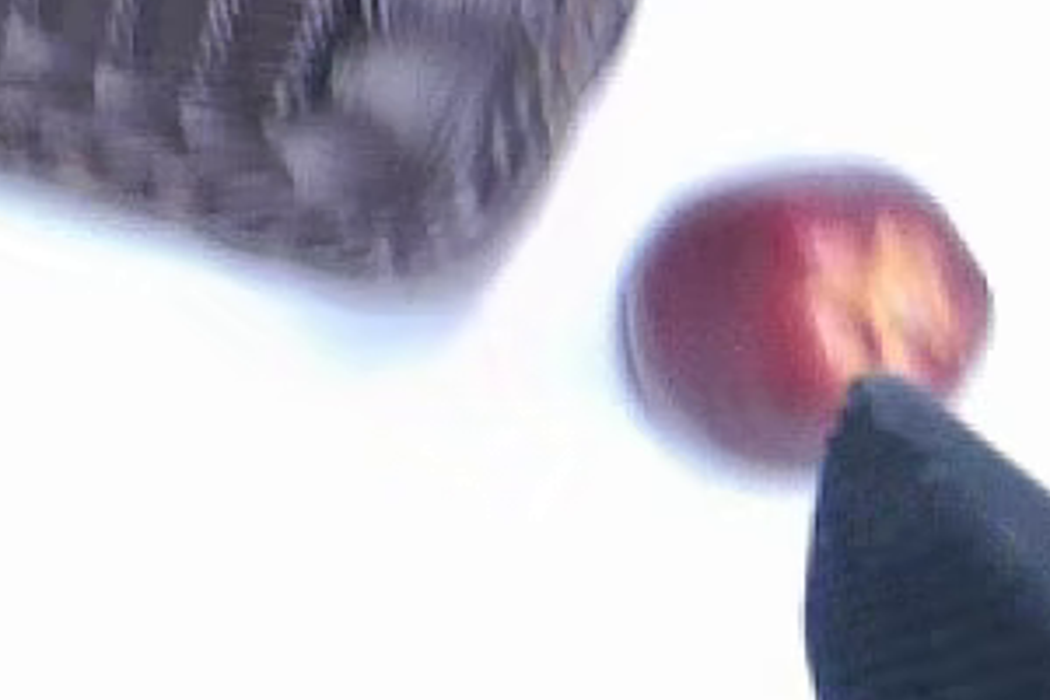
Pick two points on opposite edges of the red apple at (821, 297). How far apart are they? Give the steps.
Real span ≈ 7.8 cm
Opposite edges: (636, 388), (957, 231)
Apparent span = √((957 − 636)² + (388 − 231)²) = 357 px
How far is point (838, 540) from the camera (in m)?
0.115
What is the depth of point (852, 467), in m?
0.111
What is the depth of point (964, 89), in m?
0.393
